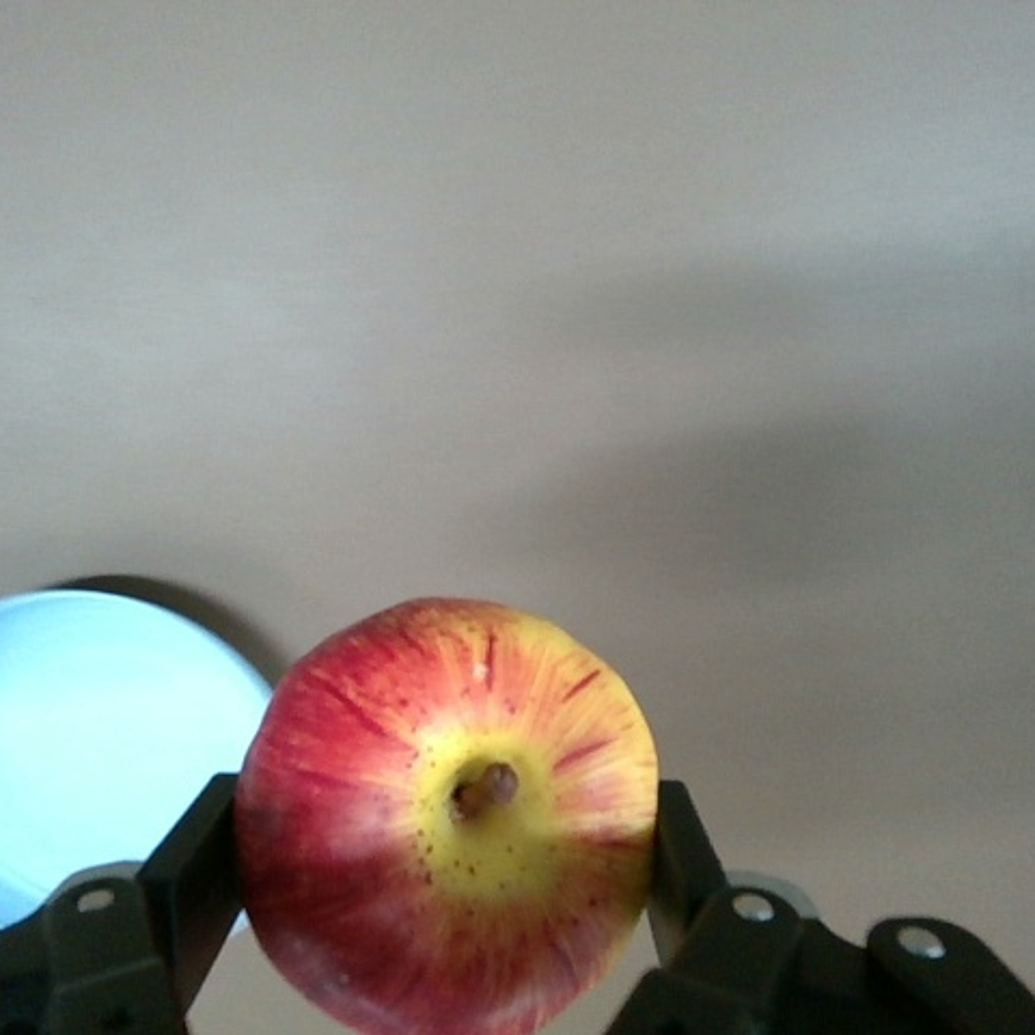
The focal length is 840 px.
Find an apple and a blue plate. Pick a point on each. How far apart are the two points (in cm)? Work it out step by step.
Apple: pixel (447, 788), depth ≈ 12.5 cm
Blue plate: pixel (54, 727), depth ≈ 41.3 cm
Offset in the image plane ≈ 22.2 cm
Depth offset = 41.3 − 12.5 = 28.8 cm
Total distance = √(offset in the image plane² + depth offset²) = √(22.2² + 28.8²) = 36.4 cm
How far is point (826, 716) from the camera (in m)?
0.42
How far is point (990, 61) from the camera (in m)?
0.35
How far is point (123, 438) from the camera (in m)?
0.39
